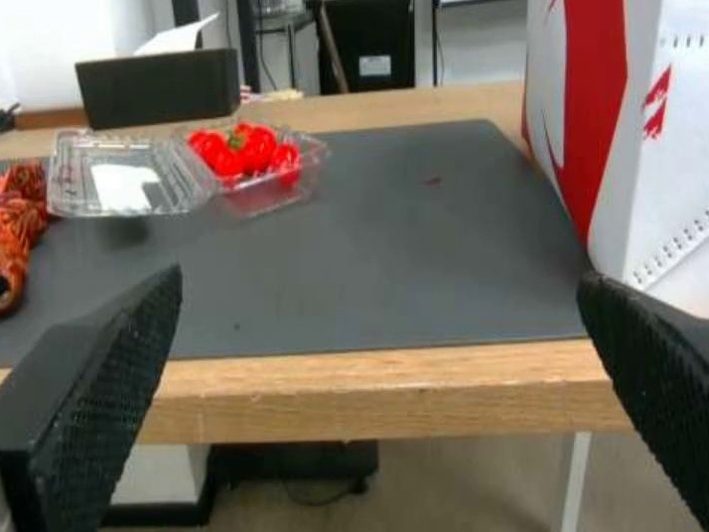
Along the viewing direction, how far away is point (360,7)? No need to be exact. 106 inches
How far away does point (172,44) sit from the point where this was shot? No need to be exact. 30 inches
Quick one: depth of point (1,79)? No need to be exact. 31 inches
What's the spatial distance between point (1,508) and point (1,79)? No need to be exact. 38 inches
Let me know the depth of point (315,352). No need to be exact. 9 inches
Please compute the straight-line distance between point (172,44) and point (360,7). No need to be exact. 84 inches
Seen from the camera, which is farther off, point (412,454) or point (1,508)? Point (412,454)
